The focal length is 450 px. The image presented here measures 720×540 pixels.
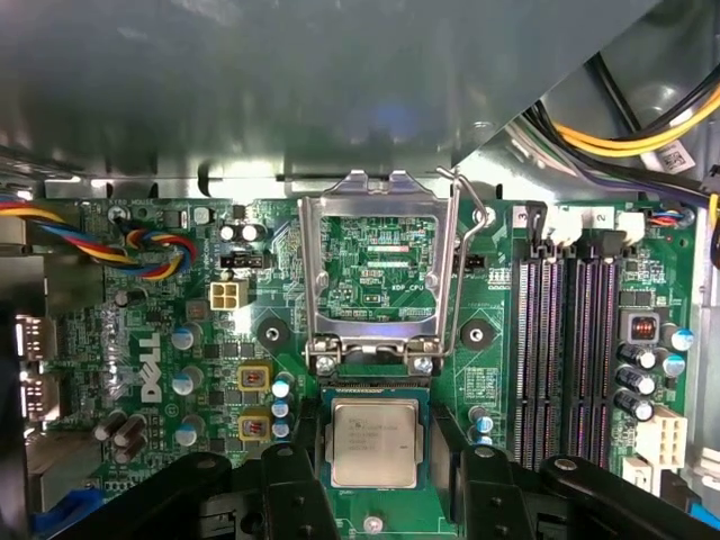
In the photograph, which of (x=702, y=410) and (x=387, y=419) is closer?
(x=387, y=419)

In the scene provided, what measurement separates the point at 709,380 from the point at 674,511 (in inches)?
5.06

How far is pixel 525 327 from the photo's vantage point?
0.162 metres

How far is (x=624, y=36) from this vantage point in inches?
6.54

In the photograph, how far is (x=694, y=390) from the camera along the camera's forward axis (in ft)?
0.575

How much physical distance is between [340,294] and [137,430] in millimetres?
91

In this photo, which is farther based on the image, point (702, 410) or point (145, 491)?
point (702, 410)

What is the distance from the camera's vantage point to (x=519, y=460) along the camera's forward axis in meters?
0.165

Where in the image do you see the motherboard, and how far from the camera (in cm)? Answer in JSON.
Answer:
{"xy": [146, 336], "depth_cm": 16.5}

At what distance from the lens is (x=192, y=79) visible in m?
0.067

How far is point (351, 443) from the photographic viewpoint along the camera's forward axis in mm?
154

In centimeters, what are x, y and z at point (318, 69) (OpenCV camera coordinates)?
(-0.5, -3.0, 6.3)

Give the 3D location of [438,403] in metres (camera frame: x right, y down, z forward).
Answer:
(0.028, 0.044, 0.156)

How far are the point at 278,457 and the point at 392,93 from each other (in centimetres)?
8.6

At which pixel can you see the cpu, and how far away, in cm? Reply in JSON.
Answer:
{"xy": [374, 442], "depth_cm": 15.4}

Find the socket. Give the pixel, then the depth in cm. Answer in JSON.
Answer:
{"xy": [374, 381], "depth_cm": 15.9}

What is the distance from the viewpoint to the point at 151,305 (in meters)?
0.164

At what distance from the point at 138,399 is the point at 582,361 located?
16.4cm

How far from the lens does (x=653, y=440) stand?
6.21 inches

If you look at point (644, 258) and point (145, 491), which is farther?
point (644, 258)
